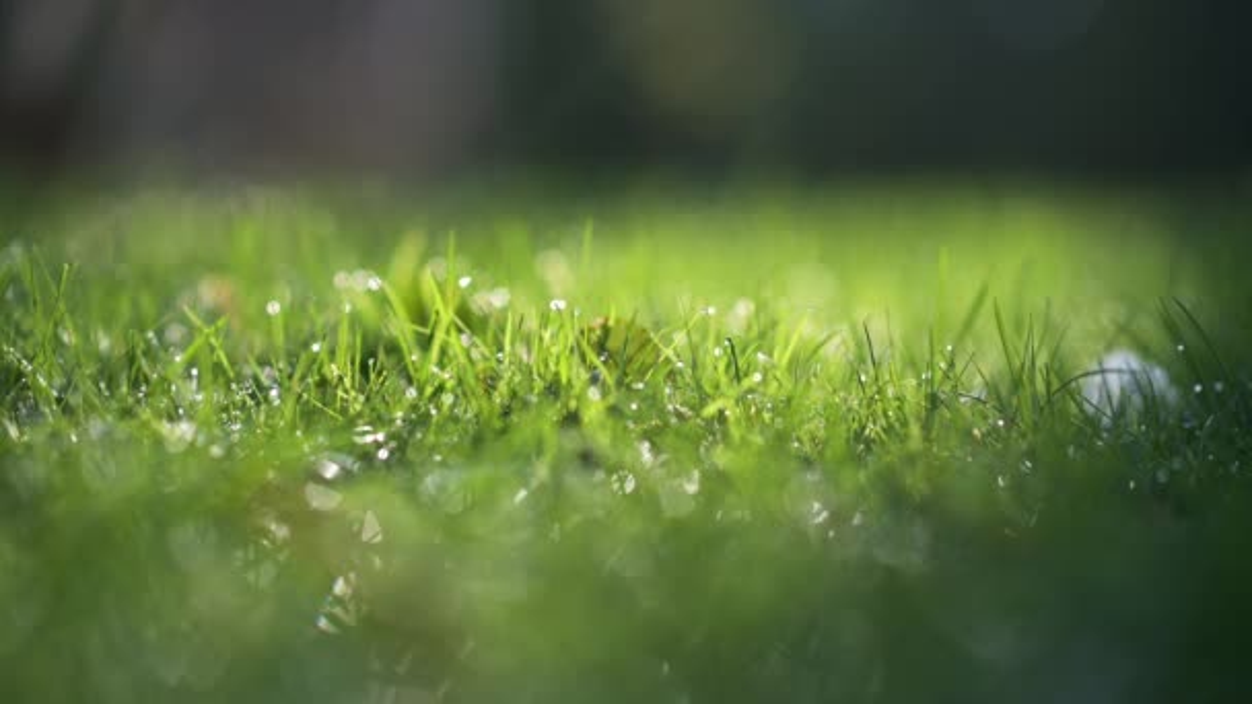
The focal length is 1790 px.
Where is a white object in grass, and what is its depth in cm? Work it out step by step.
Location: (1125, 385)
Edges: (1082, 388), (1172, 383)
Size in the image = sqrt((1172 - 1082)**2 + (388 - 383)**2) = 90 px
True size ~ 3.9 cm
Distance = focal length * true size / size in the image = 1790 * 3.9 / 90 = 77.6 cm
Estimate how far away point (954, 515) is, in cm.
64.8
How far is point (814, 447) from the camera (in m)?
0.70
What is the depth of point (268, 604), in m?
0.59
